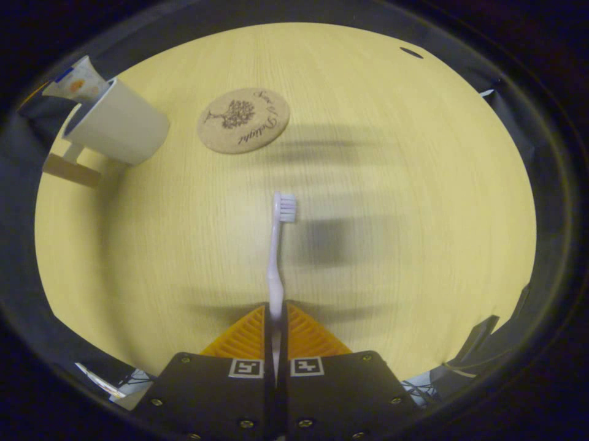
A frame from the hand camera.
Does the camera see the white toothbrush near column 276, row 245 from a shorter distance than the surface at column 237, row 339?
No.
